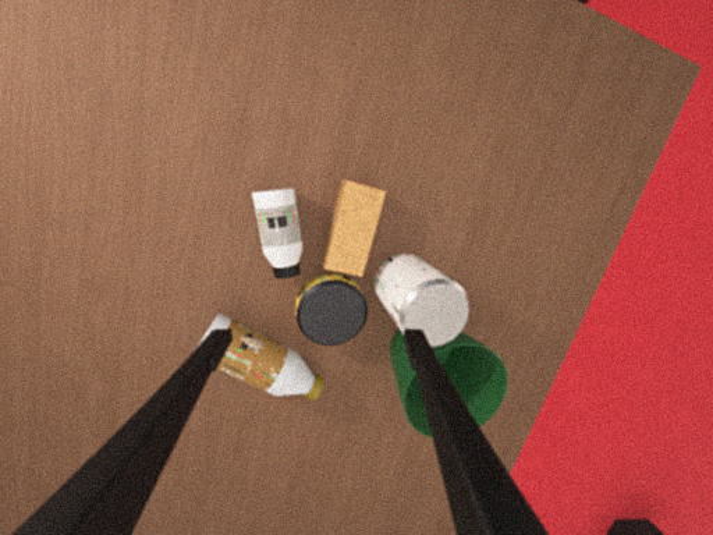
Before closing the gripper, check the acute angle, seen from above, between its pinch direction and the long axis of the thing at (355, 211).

about 76 degrees

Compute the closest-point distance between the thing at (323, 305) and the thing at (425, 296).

about 1.8 cm

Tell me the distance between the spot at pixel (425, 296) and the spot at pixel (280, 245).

about 15.5 cm

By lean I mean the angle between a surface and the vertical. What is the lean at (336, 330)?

about 90 degrees

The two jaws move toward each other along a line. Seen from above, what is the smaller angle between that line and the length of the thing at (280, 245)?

about 84 degrees

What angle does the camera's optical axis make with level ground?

about 70 degrees

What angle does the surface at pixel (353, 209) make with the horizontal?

about 0 degrees

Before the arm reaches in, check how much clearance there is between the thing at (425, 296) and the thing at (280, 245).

about 9.4 cm

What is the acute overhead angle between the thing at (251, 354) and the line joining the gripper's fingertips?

about 35 degrees

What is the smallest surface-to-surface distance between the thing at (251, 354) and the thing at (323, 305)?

about 2.7 cm

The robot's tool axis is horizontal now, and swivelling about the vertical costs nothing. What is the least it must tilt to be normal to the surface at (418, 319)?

about 90 degrees

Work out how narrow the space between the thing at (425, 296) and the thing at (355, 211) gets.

about 2.5 cm

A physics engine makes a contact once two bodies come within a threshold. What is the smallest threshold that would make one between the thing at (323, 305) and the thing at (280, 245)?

about 1.9 cm

